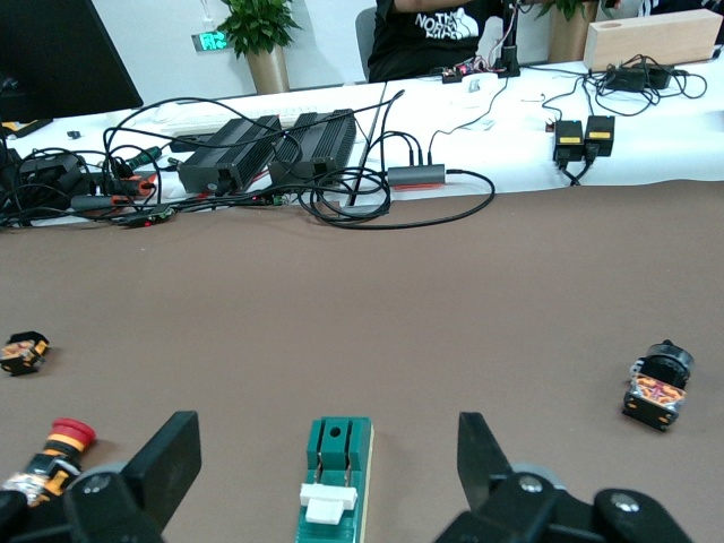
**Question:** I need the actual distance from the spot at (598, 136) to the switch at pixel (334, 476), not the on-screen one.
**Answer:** 694 mm

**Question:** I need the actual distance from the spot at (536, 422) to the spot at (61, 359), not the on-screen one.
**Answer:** 527 mm

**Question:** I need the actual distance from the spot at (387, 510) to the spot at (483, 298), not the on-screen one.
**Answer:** 255 mm

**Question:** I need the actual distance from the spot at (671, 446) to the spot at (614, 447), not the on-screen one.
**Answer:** 41 mm

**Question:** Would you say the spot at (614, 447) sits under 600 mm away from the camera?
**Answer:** Yes

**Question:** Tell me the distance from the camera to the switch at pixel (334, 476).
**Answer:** 325 mm

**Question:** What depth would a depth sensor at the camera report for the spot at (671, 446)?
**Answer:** 339 mm

